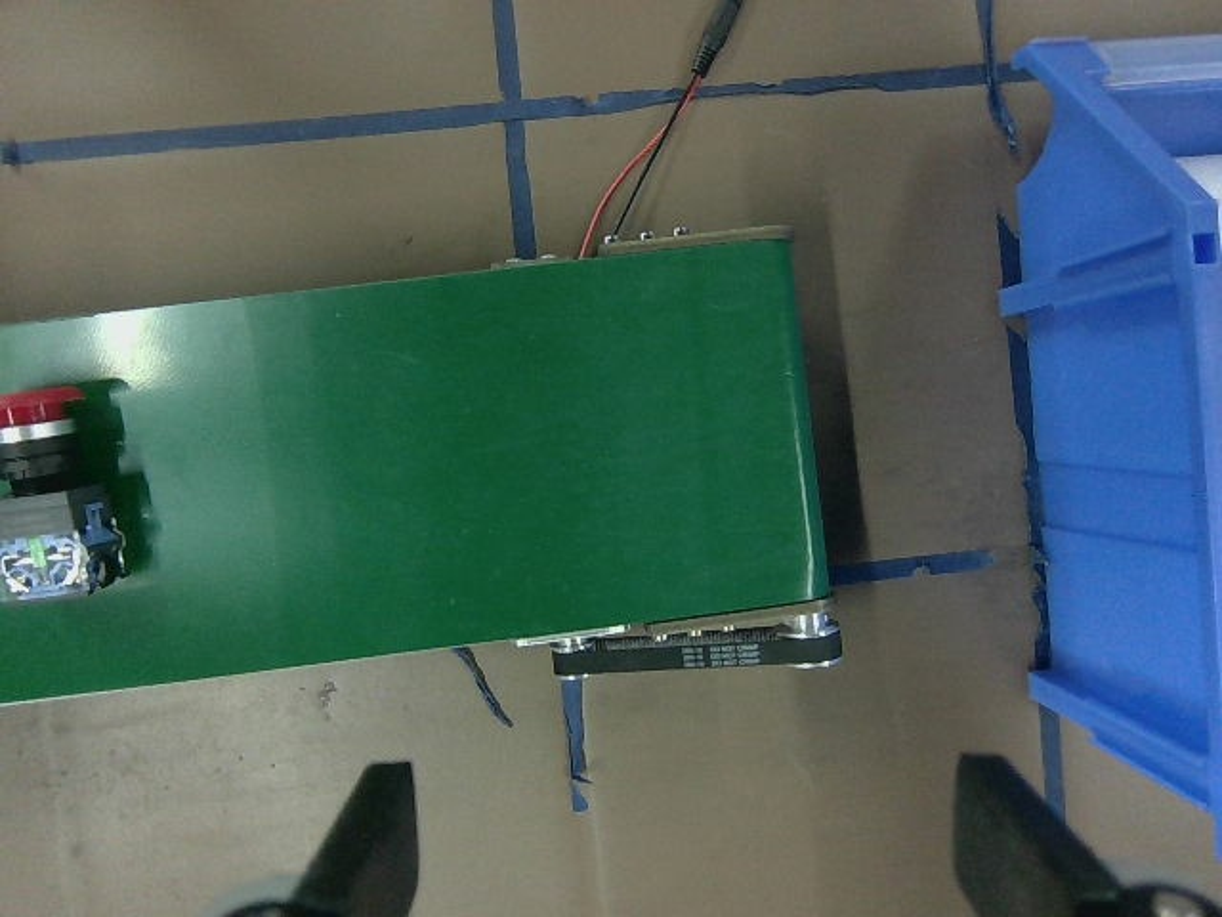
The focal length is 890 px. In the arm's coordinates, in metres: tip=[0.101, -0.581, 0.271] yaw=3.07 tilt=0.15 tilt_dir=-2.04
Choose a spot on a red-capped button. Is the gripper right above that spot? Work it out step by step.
Red-capped button: at (41, 405)
Going straight down, the gripper lands at: (618, 617)
Offset right in the image ~ -0.218 m
Offset up in the image ~ 0.089 m
Image right, in the arm's axes = (cos(yaw), sin(yaw)) = (cos(3.07), sin(3.07)) = (-0.997, 0.072)
Image up, in the arm's axes = (-sin(yaw), cos(yaw)) = (-0.072, -0.997)
Move = offset right * image right + offset up * image up = -0.218 * (-0.997, 0.072) + 0.089 * (-0.072, -0.997) = (0.211, -0.104) m
Goal = tip + move = (0.101, -0.581) + (0.211, -0.104) = (0.312, -0.685) m
Length of the move = sqrt(0.211**2 + (-0.104)**2) = 0.235 m
Lined up (within 0.02 m)? 0.235 >= 0.02, so no
